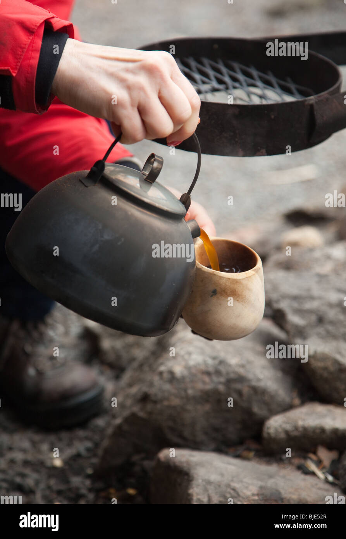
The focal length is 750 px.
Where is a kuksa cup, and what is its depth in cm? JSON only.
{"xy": [226, 292], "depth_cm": 69.1}
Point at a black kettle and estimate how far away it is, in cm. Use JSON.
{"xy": [109, 246], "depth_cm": 59.0}
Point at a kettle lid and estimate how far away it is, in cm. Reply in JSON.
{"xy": [144, 185], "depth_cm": 62.1}
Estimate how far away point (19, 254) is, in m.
0.608
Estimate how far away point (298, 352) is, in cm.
102.2
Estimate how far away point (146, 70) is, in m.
0.604
